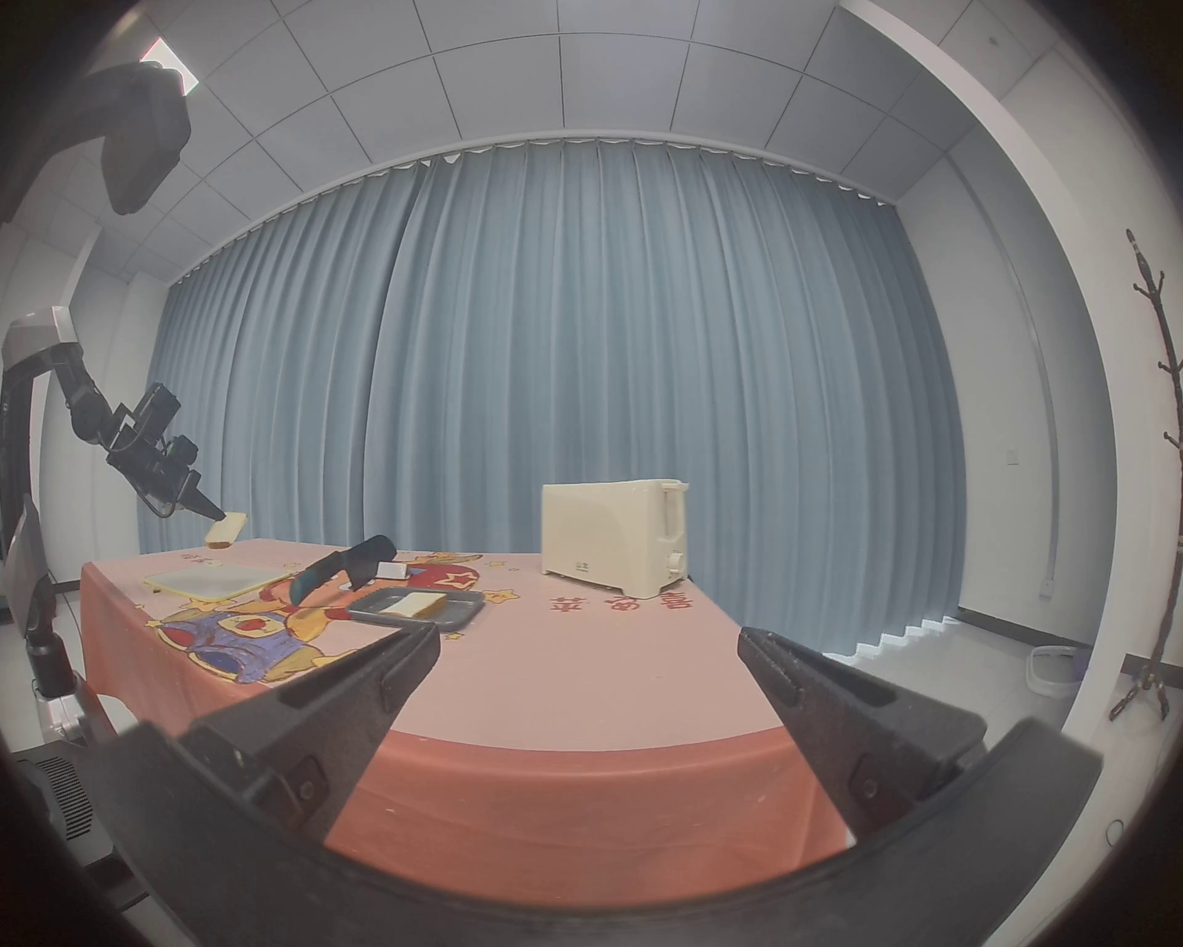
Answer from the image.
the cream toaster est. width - 5.8 in
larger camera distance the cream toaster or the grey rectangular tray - the cream toaster
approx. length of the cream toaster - 9.2 in
